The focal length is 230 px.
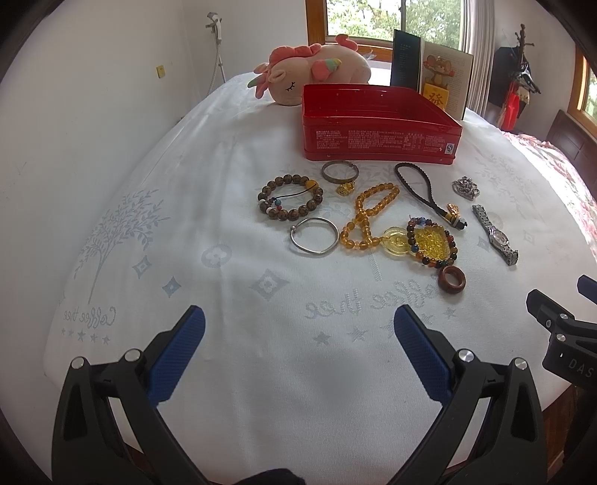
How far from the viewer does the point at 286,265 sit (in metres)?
0.210

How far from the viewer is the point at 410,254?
0.667 ft

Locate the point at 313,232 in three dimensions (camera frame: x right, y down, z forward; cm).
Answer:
(1.4, -1.4, 23.2)

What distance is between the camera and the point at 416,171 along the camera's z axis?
28.9cm

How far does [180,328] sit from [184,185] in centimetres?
29.8

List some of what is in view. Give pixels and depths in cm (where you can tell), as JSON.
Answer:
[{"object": "bed", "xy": [223, 223], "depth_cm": 25.4}, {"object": "red tin", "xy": [380, 123], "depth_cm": 26.4}, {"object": "windows", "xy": [392, 18]}]

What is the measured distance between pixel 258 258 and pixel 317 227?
0.222ft

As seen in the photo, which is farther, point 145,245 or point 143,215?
point 143,215

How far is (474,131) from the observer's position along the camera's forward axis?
0.403 m

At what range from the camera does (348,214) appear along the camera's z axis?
244mm

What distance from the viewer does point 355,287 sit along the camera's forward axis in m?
0.189

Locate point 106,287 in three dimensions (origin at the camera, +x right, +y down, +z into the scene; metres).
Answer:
(-0.248, 0.053, 0.212)

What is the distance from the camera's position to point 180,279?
21.1 centimetres

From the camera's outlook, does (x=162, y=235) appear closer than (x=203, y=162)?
Yes

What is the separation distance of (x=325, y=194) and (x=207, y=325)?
0.193m

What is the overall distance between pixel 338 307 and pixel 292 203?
13.5 centimetres

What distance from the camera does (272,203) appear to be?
0.264m

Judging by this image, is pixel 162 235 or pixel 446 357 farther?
pixel 162 235
